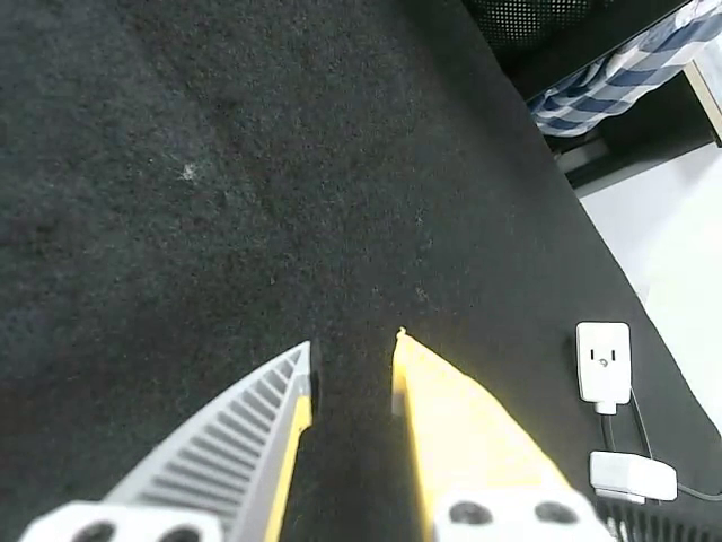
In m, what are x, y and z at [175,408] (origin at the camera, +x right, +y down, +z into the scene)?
(-0.054, 0.045, 0.161)

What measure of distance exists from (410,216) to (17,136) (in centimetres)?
17.0

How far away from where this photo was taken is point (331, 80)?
0.253m

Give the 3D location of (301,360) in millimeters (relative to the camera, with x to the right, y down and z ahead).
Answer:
(-11, 22, 120)

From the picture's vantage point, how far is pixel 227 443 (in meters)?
0.090

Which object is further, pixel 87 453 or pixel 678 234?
pixel 678 234

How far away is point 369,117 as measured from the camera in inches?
10.39

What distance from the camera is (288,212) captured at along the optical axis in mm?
212

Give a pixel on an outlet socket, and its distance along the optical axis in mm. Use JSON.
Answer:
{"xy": [604, 359], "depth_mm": 312}

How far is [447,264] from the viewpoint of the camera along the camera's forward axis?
270 mm

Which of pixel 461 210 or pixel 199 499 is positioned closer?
pixel 199 499

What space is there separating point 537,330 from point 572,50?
0.255 m

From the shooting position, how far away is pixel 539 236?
34.5cm

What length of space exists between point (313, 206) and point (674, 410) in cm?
35.7

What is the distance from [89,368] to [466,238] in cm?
20.4

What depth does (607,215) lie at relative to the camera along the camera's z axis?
57.64 inches

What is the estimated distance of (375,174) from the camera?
0.254 metres

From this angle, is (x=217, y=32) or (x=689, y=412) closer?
(x=217, y=32)
